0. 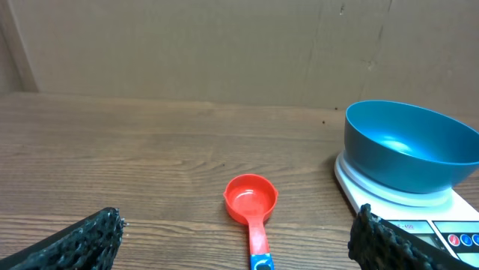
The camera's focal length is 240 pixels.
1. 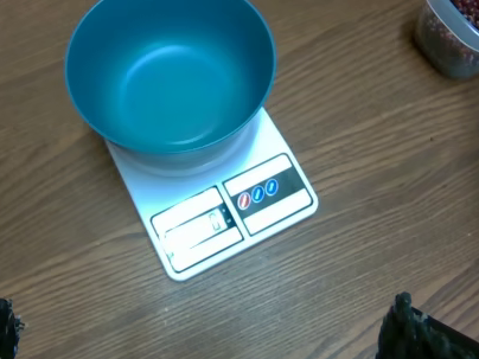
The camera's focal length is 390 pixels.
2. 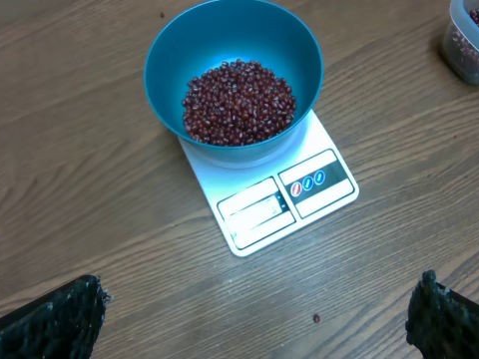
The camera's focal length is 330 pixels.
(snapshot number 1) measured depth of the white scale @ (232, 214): 0.347 meters.
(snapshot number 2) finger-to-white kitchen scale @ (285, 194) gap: 0.254 meters.
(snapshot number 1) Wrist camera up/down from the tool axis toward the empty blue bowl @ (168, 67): Up.
